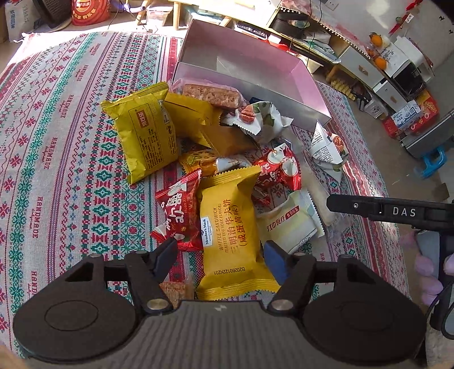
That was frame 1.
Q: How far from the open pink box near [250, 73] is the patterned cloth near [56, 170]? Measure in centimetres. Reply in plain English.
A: The distance separating the patterned cloth near [56, 170] and the open pink box near [250, 73] is roughly 33.7 cm.
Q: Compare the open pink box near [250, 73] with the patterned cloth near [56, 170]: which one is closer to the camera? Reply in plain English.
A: Between the open pink box near [250, 73] and the patterned cloth near [56, 170], the one more in the foreground is the patterned cloth.
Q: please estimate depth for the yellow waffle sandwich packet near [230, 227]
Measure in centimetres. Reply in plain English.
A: The camera sees the yellow waffle sandwich packet near [230, 227] at a depth of 15.7 cm.
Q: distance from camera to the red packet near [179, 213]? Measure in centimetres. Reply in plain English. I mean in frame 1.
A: From the lens, the red packet near [179, 213] is about 16.4 cm away.
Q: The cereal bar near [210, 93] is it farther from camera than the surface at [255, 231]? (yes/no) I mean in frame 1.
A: yes
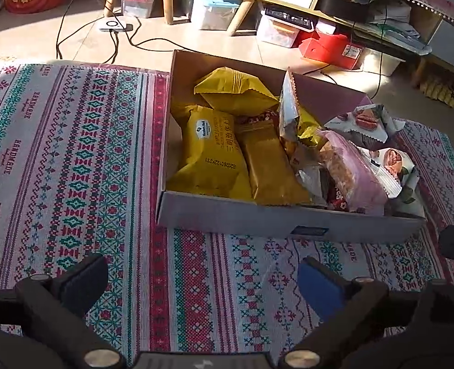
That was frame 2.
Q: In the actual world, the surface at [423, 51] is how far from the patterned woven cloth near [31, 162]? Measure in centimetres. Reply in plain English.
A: The 3D distance between the surface at [423, 51] and the patterned woven cloth near [31, 162] comes to 133.6 cm.
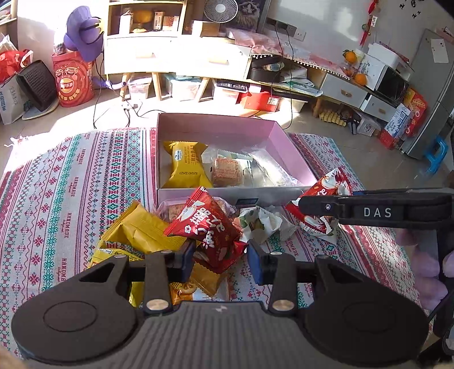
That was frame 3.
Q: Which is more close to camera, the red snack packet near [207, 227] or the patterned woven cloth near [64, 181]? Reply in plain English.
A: Weighing the red snack packet near [207, 227] against the patterned woven cloth near [64, 181] for camera distance, the nearer is the red snack packet.
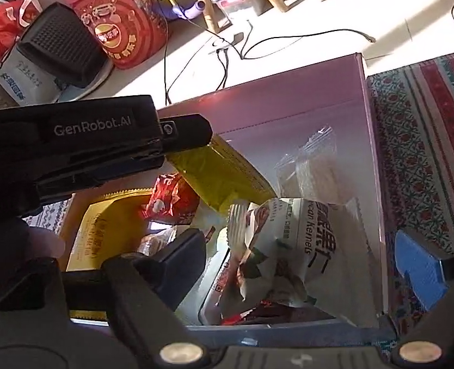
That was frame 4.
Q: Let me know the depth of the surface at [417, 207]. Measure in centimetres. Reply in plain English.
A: The distance between the lens and the surface at [417, 207] is 23.0 cm.
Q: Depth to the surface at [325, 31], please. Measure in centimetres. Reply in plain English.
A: In camera coordinates, the surface at [325, 31] has a depth of 94.7 cm.
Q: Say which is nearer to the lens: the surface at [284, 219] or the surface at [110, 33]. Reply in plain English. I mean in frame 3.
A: Comparing the surface at [284, 219] with the surface at [110, 33], the nearer to the camera is the surface at [284, 219].
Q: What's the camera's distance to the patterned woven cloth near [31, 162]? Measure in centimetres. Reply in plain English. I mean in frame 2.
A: The distance from the camera to the patterned woven cloth near [31, 162] is 26.4 cm.
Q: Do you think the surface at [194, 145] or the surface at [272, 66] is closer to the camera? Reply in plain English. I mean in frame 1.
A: The nearer to the camera, of the surface at [194, 145] and the surface at [272, 66], is the surface at [194, 145].
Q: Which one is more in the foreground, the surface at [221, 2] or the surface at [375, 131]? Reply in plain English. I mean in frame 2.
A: Between the surface at [221, 2] and the surface at [375, 131], the one closer to the camera is the surface at [375, 131].
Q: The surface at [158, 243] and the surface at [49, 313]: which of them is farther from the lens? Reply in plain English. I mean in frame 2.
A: Of the surface at [158, 243] and the surface at [49, 313], the one with the larger depth is the surface at [158, 243].
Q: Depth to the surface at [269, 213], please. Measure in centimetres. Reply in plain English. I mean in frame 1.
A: From the lens, the surface at [269, 213] is about 21.1 cm away.
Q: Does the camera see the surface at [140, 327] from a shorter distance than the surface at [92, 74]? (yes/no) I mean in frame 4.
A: yes
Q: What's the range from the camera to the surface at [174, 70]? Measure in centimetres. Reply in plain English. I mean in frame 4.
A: The surface at [174, 70] sits 117.0 cm from the camera.
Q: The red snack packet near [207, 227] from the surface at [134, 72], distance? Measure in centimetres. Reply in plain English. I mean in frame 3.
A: As the crow flies, the red snack packet near [207, 227] to the surface at [134, 72] is 112.1 cm.
